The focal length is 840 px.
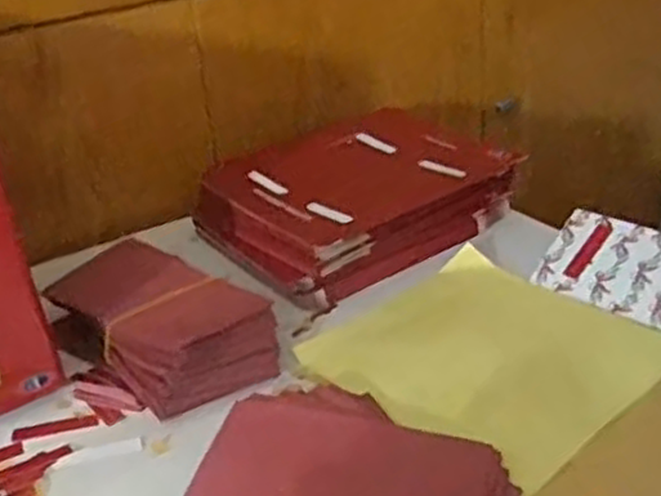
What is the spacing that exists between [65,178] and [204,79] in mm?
184

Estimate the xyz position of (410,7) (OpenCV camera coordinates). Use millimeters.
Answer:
(105, -315, 1092)

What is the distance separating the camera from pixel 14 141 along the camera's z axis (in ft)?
2.557

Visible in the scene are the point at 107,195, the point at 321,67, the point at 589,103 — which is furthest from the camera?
the point at 589,103

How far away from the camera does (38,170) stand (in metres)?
0.801

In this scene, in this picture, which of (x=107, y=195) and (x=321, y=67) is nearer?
(x=107, y=195)

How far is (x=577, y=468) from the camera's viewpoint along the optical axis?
541 millimetres

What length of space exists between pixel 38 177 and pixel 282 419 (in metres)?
0.387

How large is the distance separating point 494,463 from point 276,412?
0.495 ft

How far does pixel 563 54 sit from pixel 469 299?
34.62 inches

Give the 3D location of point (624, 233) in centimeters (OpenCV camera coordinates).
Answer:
(25.4, -1.2, 72.0)

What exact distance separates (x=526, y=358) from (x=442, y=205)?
0.548ft

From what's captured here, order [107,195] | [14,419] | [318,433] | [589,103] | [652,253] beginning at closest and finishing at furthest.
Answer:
[318,433] → [14,419] → [652,253] → [107,195] → [589,103]

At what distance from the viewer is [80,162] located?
2.714 ft

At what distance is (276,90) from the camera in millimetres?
949

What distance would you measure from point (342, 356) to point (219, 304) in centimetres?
10.4

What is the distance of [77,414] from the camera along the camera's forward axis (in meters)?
0.612

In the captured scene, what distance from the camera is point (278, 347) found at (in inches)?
25.96

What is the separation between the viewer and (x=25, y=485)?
0.548 meters

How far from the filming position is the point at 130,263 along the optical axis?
0.722 meters

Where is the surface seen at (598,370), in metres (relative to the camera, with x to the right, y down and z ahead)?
(0.208, 0.095, 0.647)

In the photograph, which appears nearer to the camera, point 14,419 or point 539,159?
point 14,419

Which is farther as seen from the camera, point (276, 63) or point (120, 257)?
point (276, 63)
